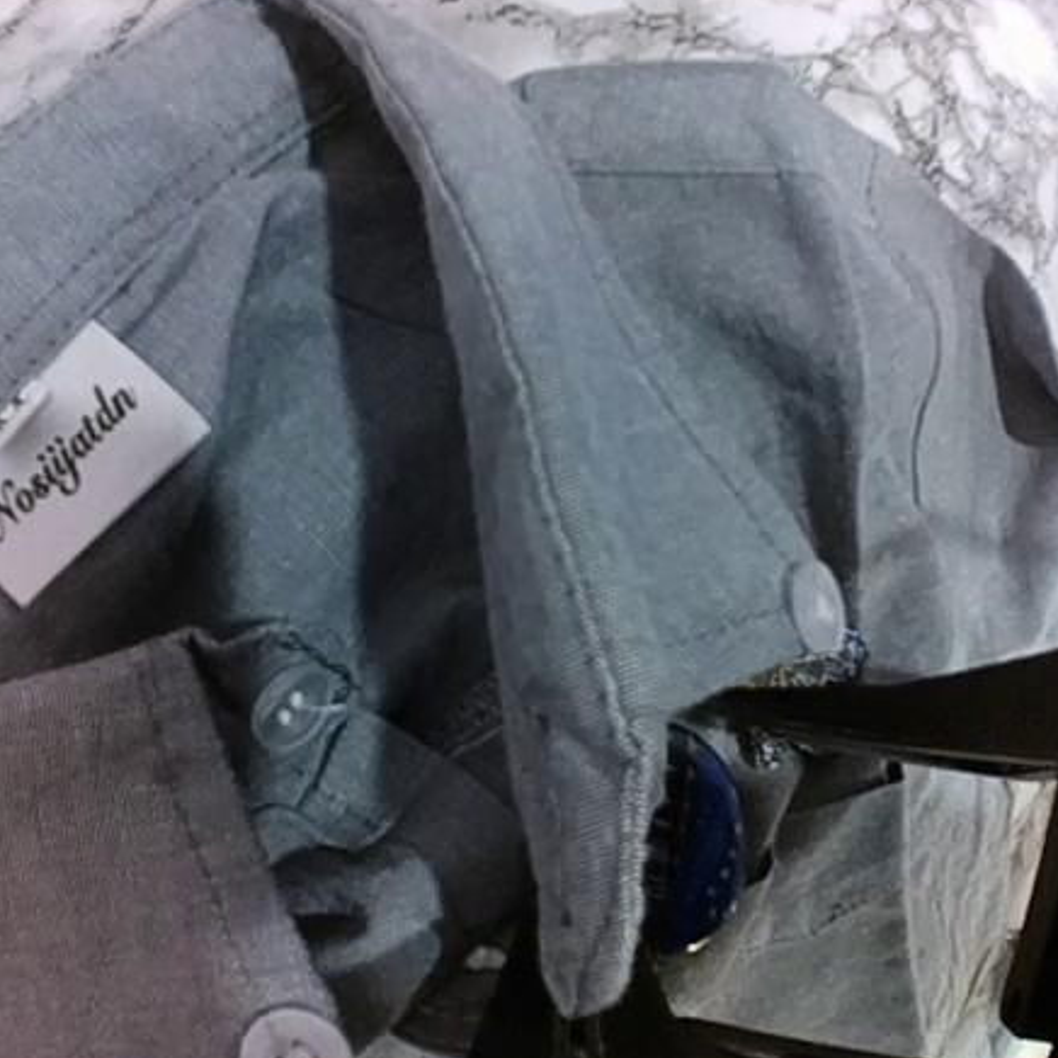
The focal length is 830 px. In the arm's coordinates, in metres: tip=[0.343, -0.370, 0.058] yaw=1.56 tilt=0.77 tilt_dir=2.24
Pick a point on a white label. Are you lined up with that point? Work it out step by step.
White label: pixel (69, 462)
Where the gripper would land if lowered vertically: (449, 846)
Offset right in the image ≈ -0.053 m
Offset up in the image ≈ 0.057 m
Image right, in the arm's axes = (cos(yaw), sin(yaw)) = (cos(1.56), sin(1.56)) = (0.011, 1.000)
Image up, in the arm's axes = (-sin(yaw), cos(yaw)) = (-1.000, 0.011)
Move = offset right * image right + offset up * image up = -0.053 * (0.011, 1.000) + 0.057 * (-1.000, 0.011) = (-0.058, -0.052) m
Target = tip + move = (0.343, -0.370) + (-0.058, -0.052) = (0.285, -0.422) m
Length of the move = sqrt((-0.058)^2 + (-0.052)^2) = 0.078 m
Lined up (within 0.02 m)? 0.078 >= 0.02, so no
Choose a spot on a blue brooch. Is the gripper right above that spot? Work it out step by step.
Blue brooch: pixel (702, 848)
Where the gripper would land if lowered vertically: (449, 846)
Offset right in the image ≈ 0.049 m
Offset up in the image ≈ -0.009 m
Image right, in the arm's axes = (cos(yaw), sin(yaw)) = (cos(1.56), sin(1.56)) = (0.011, 1.000)
Image up, in the arm's axes = (-sin(yaw), cos(yaw)) = (-1.000, 0.011)
Move = offset right * image right + offset up * image up = 0.049 * (0.011, 1.000) + (-0.009) * (-1.000, 0.011) = (0.010, 0.049) m
Target = tip + move = (0.343, -0.370) + (0.010, 0.049) = (0.353, -0.321) m
Length of the move = sqrt(0.010^2 + 0.049^2) = 0.050 m
Lined up (within 0.02 m)? 0.050 >= 0.02, so no
